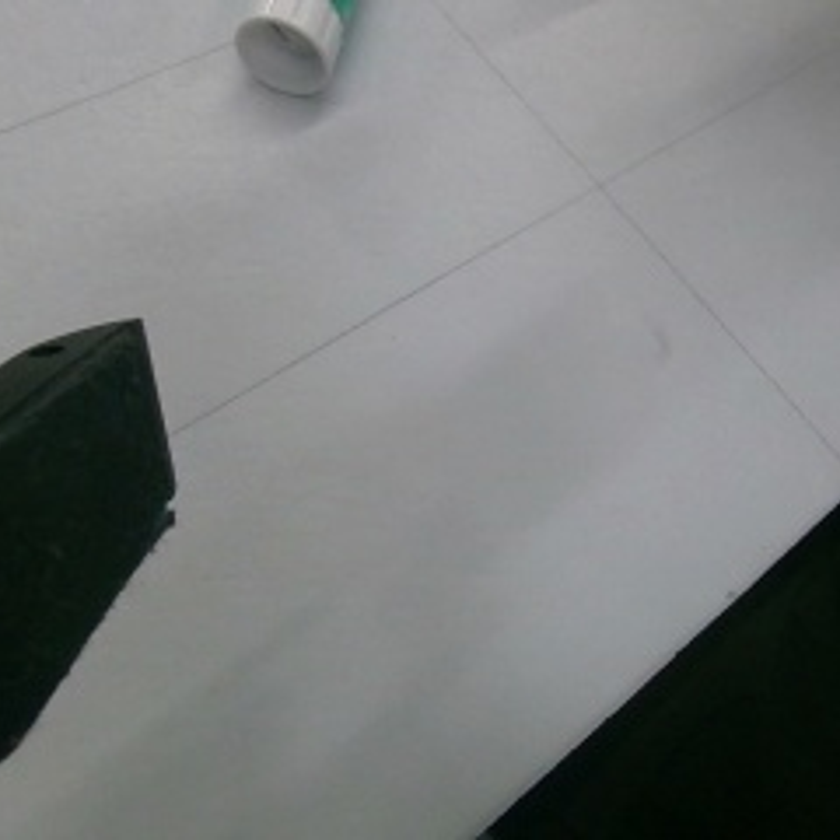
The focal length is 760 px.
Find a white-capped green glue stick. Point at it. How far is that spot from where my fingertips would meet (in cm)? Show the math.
Where the fingertips would meet: pixel (523, 387), depth ≈ 10.8 cm
White-capped green glue stick: pixel (285, 61), depth ≈ 20.1 cm
Forward = object depth − fingertip depth = 20.1 − 10.8 = 9.3 cm
Right of the fingertips ≈ -5.9 cm
Down from the fingertips ≈ -9.1 cm
Straight-line distance = √(forward² + right² + down²) = √(9.3² + (-5.9)² + (-9.1)²) = 14.3 cm
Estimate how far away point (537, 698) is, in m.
0.163
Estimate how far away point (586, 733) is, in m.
0.163
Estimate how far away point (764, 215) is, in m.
0.225
